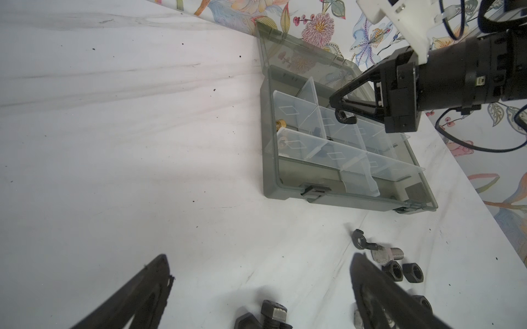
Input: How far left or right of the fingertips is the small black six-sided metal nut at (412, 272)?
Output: 21.3 centimeters right, roughly.
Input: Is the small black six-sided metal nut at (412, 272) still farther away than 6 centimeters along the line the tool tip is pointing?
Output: yep
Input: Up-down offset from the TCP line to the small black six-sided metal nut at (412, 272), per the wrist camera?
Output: Jog 16.1 centimeters down.
